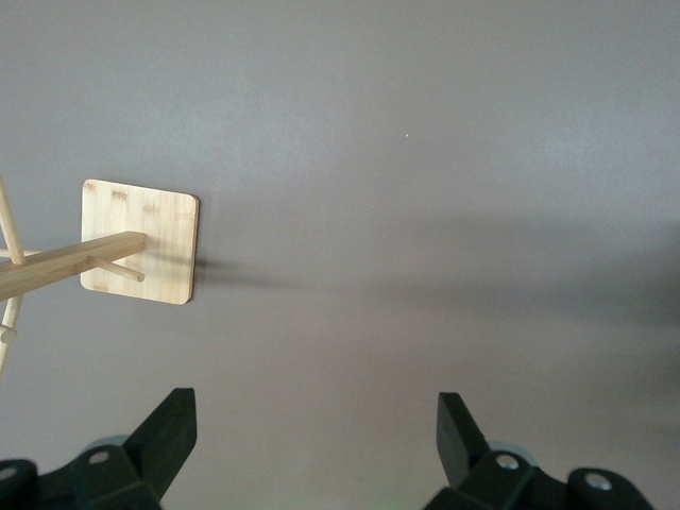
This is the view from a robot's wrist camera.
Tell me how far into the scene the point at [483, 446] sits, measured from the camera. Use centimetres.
~12 cm
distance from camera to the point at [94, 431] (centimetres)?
~66 cm
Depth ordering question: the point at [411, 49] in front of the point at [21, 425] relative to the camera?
yes
